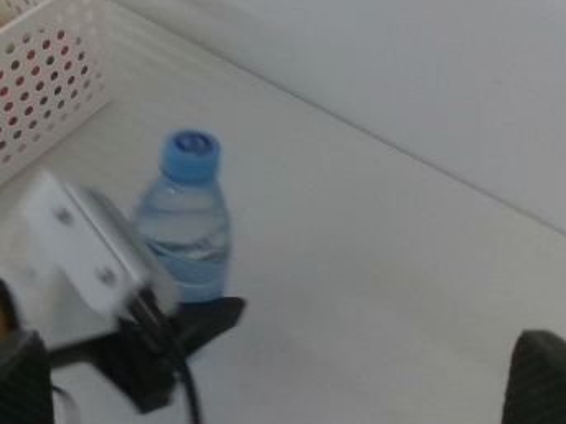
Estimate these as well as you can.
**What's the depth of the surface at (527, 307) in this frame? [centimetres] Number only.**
54.8

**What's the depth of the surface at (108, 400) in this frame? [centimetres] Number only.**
48.4

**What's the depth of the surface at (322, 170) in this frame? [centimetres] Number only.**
62.5

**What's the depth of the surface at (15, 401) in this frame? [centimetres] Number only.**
10.2

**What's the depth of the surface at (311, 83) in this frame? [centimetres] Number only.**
66.0

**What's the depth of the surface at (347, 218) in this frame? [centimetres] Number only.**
59.3

